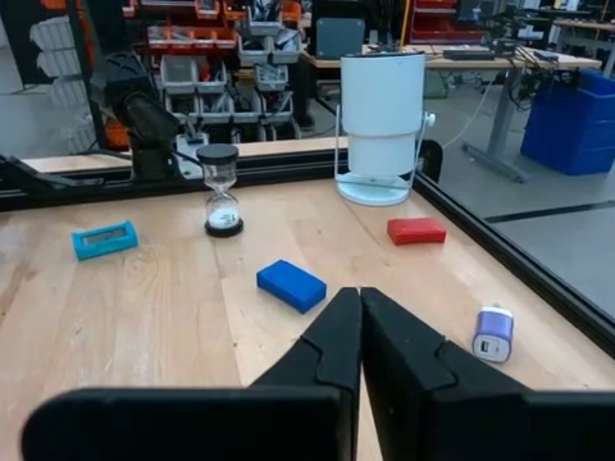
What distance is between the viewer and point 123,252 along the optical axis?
46.1 cm

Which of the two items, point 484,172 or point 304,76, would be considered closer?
point 304,76

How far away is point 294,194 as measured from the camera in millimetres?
596

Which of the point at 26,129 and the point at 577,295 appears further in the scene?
the point at 26,129

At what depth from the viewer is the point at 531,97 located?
9.070 ft

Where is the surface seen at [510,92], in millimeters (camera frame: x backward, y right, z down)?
(-2649, 1321, -896)

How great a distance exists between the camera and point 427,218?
0.508 m

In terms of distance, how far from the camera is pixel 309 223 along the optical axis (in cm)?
52.4

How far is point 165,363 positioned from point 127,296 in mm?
99

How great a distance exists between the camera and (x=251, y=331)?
362mm

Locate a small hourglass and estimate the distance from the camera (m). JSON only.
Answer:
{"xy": [221, 192], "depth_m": 0.484}

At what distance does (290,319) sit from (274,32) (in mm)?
1883

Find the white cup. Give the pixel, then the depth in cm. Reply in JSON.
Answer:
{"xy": [382, 118], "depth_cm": 51.1}

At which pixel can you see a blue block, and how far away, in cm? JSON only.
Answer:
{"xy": [291, 284], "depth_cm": 39.1}

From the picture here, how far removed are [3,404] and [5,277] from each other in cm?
16.8

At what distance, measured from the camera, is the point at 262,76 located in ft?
6.716

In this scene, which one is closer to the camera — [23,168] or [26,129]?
[23,168]

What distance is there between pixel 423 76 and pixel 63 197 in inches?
19.33

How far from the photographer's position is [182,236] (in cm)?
49.2

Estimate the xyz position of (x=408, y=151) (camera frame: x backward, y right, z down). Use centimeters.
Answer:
(-54.5, 13.3, -10.4)
